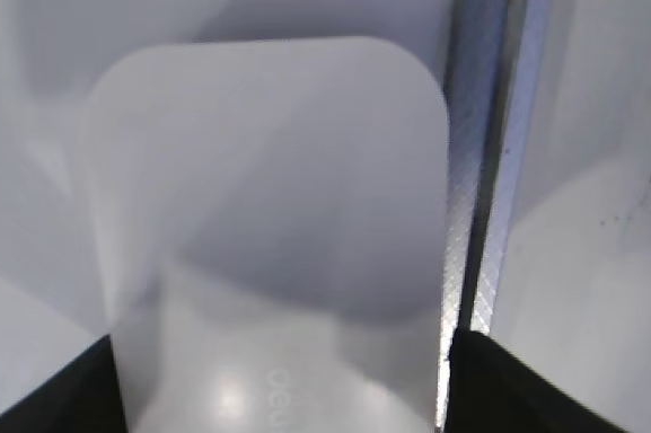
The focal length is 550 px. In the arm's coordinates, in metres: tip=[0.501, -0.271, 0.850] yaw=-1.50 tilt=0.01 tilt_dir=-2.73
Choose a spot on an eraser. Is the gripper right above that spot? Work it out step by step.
Eraser: at (269, 226)
Going straight down, the gripper lands at: (288, 366)
Offset right in the image ≈ -0.005 m
Offset up in the image ≈ 0.035 m
Image right, in the arm's axes = (cos(yaw), sin(yaw)) = (cos(-1.50), sin(-1.50)) = (0.071, -0.997)
Image up, in the arm's axes = (-sin(yaw), cos(yaw)) = (0.997, 0.071)
Move = offset right × image right + offset up × image up = -0.005 × (0.071, -0.997) + 0.035 × (0.997, 0.071) = (0.035, 0.007) m
Target = tip + move = (0.501, -0.271) + (0.035, 0.007) = (0.536, -0.264) m
Distance to move = √(0.035² + 0.007²) = 0.036 m
Lined up (within 0.02 m)? 0.036 ≥ 0.02, so no
